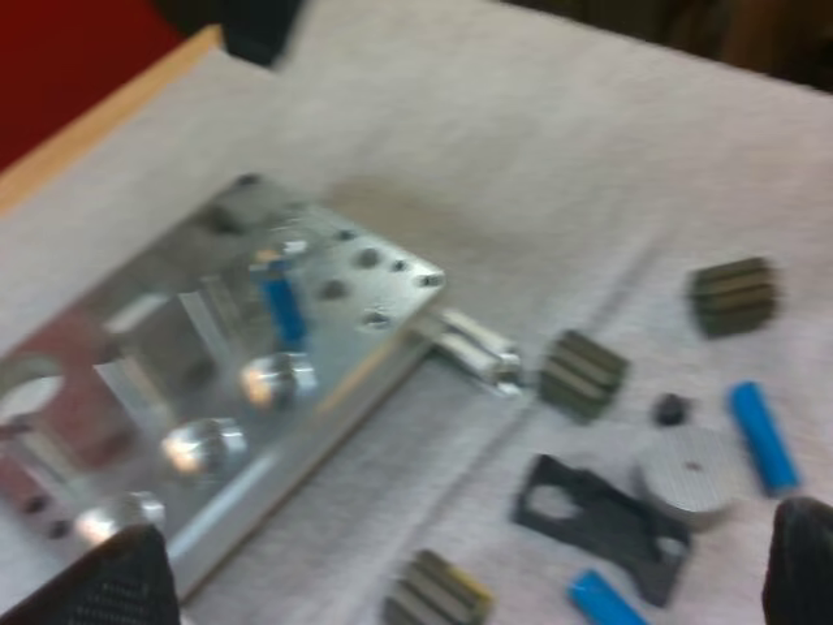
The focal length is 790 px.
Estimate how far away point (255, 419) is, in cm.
40.6
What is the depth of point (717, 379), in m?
0.448
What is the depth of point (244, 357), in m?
0.429
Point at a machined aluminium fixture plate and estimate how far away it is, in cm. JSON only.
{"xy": [158, 406], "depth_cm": 41.6}
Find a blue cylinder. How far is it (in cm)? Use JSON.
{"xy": [752, 416], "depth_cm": 41.8}
